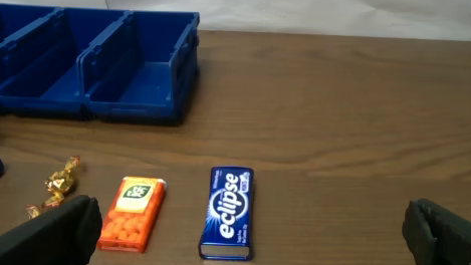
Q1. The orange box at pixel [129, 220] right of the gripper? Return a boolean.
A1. false

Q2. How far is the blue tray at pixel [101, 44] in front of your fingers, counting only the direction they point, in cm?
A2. The blue tray at pixel [101, 44] is 27.7cm ahead.

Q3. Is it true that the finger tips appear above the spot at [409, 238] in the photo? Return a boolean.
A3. True.

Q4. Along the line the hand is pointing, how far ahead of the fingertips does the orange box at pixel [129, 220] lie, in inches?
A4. It's 4.3in.

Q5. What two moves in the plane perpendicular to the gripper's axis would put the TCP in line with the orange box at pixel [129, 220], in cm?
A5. Go 10.3cm left and 13.5cm down.

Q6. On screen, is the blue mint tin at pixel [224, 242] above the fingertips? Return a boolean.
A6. False.

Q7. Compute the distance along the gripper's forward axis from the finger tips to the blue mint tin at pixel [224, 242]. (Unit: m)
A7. About 0.088m along the axis.

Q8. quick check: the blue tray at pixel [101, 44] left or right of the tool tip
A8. Easy: left.

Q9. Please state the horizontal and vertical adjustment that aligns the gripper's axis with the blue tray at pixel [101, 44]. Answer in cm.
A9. You'd move 17.8cm left and 4.8cm down.

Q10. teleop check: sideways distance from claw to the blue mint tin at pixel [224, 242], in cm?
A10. Estimate: 2.5cm left.

